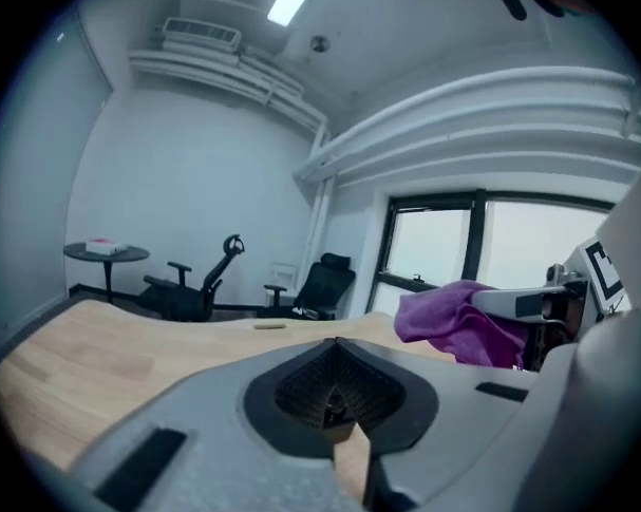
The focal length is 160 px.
> Who's closer to the camera, the point at (347, 169) or the point at (284, 191)?
point at (347, 169)
> Estimate how far from the lens the point at (360, 268) is. Give it in m. No need to be exact. Leave out the unit.
1.5
> how far away is the point at (300, 139) from the camera in this shot
Give it in m. No need to be exact. Leave out the unit.
2.0
> Assess if the point at (444, 236) is at a larger distance from the camera than the point at (228, 126). Reply YES or NO.
NO
> Depth estimate for the point at (306, 269), please. Give it in m. No need to be exact. Leave out the unit.
2.0
